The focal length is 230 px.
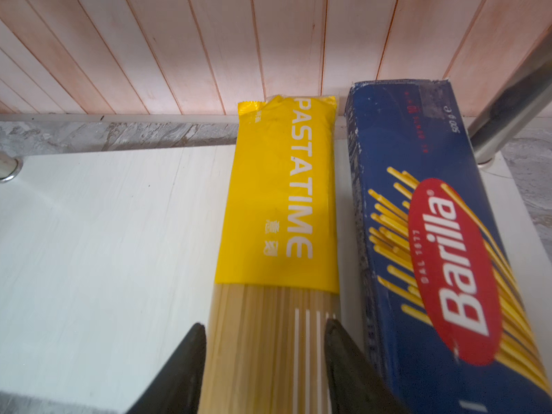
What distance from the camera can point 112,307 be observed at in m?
0.169

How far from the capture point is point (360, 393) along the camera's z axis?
6.9 cm

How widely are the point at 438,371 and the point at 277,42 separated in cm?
30.0

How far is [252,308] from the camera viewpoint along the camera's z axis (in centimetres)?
13.6

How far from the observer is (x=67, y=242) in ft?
0.645

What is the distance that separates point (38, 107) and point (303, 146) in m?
0.552

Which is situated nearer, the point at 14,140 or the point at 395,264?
the point at 395,264

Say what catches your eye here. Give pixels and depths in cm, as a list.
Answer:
- spaghetti box (429,251): 12.2 cm

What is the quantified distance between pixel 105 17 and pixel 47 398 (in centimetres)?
36.2

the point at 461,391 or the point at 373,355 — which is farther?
the point at 373,355

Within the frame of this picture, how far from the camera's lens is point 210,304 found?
6.43 inches

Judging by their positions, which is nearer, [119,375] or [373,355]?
[373,355]

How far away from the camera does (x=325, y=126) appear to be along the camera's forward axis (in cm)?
19.0

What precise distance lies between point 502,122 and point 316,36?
0.189 m

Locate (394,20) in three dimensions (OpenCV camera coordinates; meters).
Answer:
(0.117, -0.174, 0.235)

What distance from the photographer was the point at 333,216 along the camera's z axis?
0.531 feet

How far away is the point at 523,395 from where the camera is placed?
9.6cm

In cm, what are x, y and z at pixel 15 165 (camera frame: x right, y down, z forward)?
(-29.5, -4.5, 24.1)
